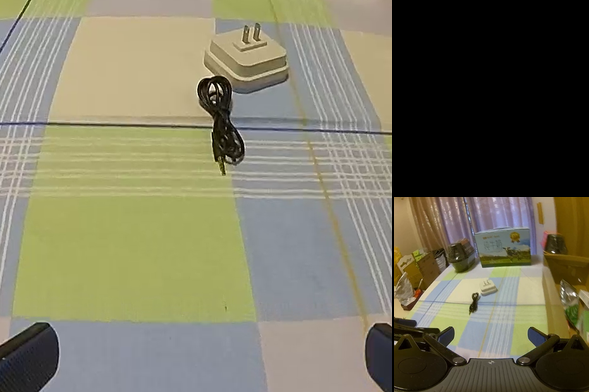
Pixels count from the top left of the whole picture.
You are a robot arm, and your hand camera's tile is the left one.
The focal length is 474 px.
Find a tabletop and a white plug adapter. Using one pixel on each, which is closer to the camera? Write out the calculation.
Tabletop: pixel (128, 248), depth ≈ 29.7 cm
White plug adapter: pixel (246, 61), depth ≈ 39.1 cm
Depths: 29.7 < 39.1
Closer to the camera: tabletop
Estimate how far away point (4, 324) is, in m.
0.25
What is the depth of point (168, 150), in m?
0.35
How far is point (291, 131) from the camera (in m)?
0.38
